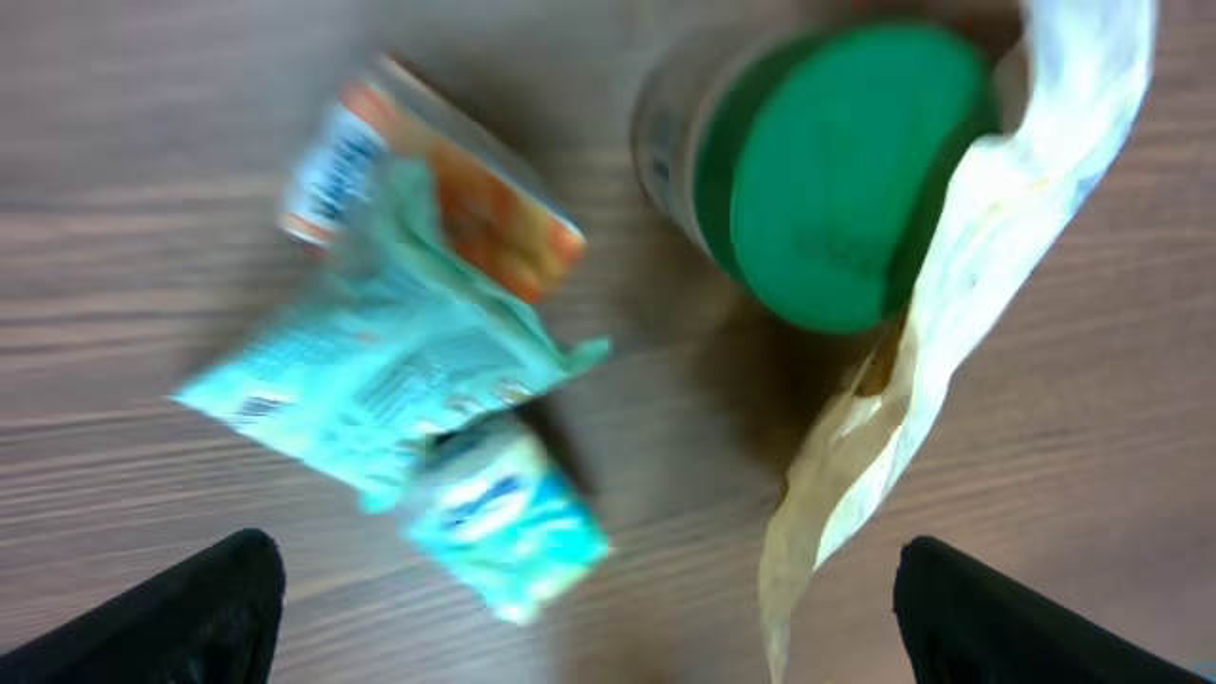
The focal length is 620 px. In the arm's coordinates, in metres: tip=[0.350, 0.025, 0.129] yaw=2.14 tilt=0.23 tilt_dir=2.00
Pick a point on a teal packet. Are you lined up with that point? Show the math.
Teal packet: at (500, 521)
Going straight down, the gripper lands at: (534, 337)
Gap right in the image ~ -0.013 m
Gap up in the image ~ -0.084 m
Image right, in the arm's axes = (cos(yaw), sin(yaw)) = (cos(2.14), sin(2.14)) = (-0.539, 0.842)
Image up, in the arm's axes = (-sin(yaw), cos(yaw)) = (-0.842, -0.539)
Move = gap right * image right + gap up * image up = -0.013 * (-0.539, 0.842) + (-0.084) * (-0.842, -0.539) = (0.078, 0.034) m
Target = tip + move = (0.350, 0.025) + (0.078, 0.034) = (0.428, 0.059) m
Length of the move = sqrt(0.078**2 + 0.034**2) = 0.085 m
Lined up (within 0.02 m)? 0.085 >= 0.02, so no
